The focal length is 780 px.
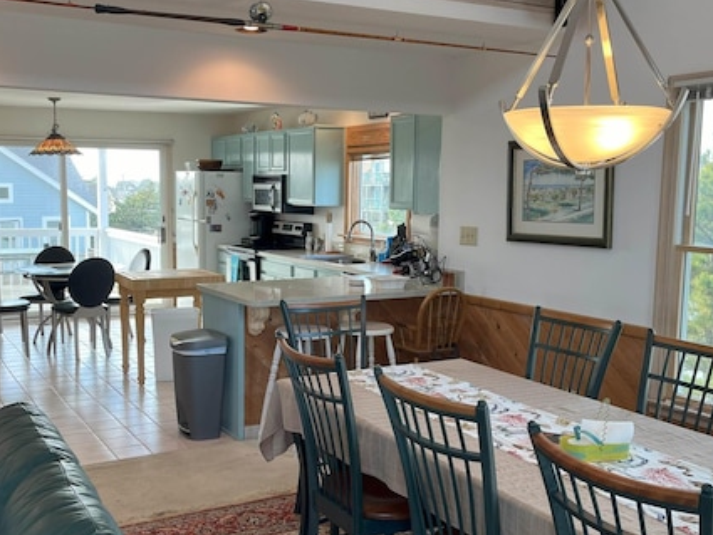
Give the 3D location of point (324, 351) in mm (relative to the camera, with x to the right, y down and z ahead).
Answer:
(-196, 512, 4703)

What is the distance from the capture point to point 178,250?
933 cm

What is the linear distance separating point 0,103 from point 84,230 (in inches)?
70.3

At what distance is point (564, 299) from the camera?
4.60 m

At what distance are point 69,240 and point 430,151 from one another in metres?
5.42

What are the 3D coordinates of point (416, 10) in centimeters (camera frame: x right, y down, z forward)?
(29, -123, 378)

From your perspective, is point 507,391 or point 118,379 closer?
point 507,391

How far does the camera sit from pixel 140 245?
9635 mm

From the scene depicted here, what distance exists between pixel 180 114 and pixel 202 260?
1986 millimetres

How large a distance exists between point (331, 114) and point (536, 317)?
4604 mm

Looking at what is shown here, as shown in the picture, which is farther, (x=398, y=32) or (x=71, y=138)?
(x=71, y=138)

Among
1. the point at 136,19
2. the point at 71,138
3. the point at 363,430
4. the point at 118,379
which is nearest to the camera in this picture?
the point at 363,430

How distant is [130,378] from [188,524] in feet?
9.78

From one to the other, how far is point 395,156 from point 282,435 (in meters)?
3.33

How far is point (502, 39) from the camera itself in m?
4.58

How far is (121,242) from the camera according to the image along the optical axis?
9592 millimetres

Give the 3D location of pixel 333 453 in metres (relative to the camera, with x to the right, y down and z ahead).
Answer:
(-0.08, 0.63, 2.60)

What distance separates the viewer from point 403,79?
5.22 m

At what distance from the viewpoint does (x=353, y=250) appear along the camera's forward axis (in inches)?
290

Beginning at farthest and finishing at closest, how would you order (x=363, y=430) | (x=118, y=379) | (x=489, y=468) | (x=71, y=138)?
1. (x=71, y=138)
2. (x=118, y=379)
3. (x=363, y=430)
4. (x=489, y=468)

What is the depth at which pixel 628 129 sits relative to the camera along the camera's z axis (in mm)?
2211

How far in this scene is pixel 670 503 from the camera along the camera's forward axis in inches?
56.1

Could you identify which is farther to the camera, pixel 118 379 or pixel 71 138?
pixel 71 138
